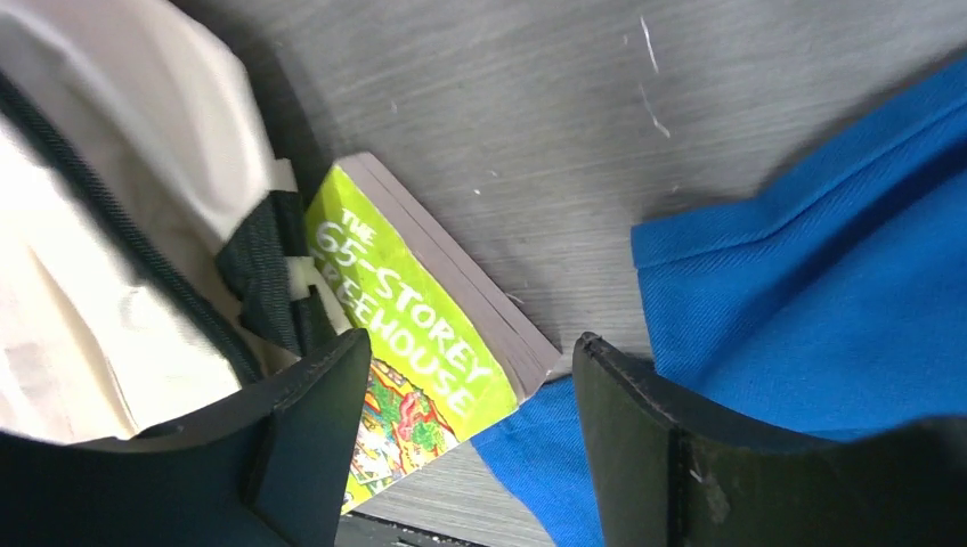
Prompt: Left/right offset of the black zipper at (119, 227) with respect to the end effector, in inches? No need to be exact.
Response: Probably 5 inches left.

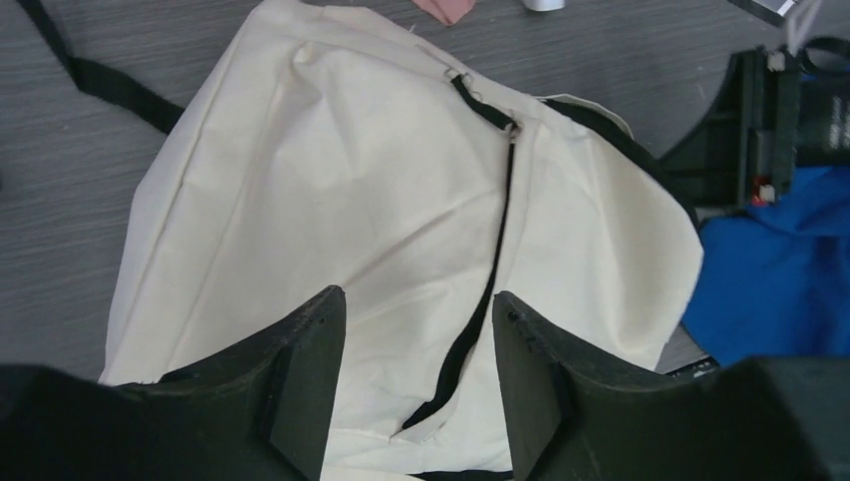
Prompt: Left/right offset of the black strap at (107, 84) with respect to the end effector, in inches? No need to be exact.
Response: Probably 10 inches left.

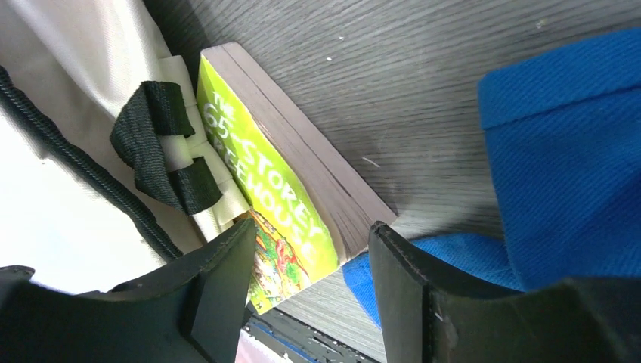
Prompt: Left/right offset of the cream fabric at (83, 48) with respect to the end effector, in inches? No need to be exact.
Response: Probably 4 inches left.

